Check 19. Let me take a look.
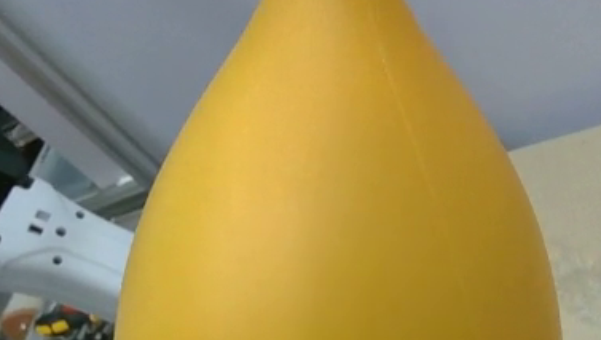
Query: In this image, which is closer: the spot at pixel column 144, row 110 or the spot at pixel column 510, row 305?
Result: The spot at pixel column 510, row 305.
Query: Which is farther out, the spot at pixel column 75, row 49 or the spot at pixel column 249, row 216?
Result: The spot at pixel column 75, row 49.
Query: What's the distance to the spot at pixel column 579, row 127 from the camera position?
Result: 0.672m.
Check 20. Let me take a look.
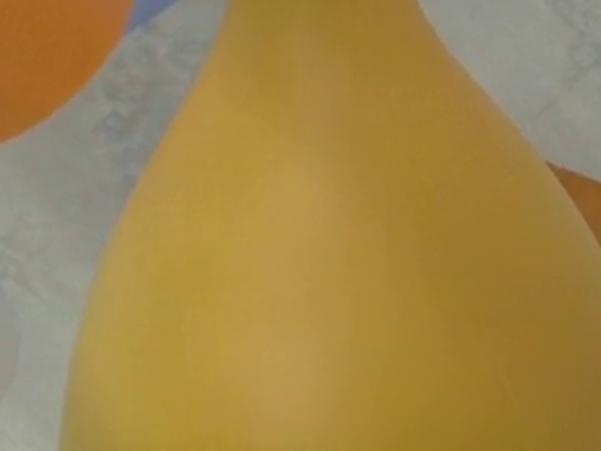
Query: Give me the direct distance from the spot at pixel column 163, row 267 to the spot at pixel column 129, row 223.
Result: 0.008m.
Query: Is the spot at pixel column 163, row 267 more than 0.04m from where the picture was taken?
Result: Yes.
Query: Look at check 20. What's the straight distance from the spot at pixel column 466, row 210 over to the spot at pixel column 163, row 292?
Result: 0.026m.
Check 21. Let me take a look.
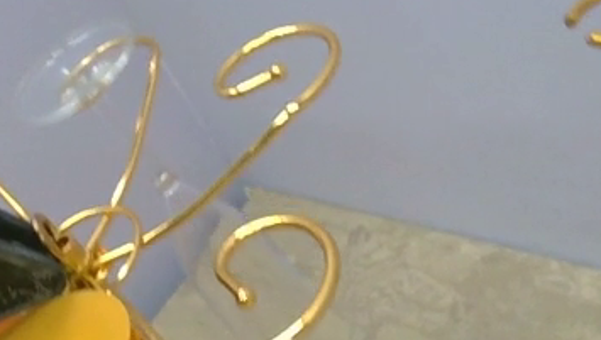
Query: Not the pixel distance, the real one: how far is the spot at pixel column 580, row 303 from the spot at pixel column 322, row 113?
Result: 0.244m.
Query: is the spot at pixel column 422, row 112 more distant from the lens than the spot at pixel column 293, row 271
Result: No.
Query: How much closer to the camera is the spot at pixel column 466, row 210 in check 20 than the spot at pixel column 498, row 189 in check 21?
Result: 0.499m.
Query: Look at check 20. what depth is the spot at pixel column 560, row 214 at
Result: 0.079m.
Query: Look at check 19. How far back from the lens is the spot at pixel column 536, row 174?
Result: 0.641m.
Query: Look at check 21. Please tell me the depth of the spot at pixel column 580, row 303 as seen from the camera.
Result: 0.550m.
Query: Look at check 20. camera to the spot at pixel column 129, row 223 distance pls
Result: 0.083m.
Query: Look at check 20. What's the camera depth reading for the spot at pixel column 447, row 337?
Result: 0.070m.
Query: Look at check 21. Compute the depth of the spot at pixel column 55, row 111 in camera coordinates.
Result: 0.615m.
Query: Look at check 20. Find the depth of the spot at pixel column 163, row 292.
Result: 0.076m.
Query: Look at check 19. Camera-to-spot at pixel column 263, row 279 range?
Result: 0.073m.
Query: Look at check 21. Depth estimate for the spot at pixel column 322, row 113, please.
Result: 0.635m.
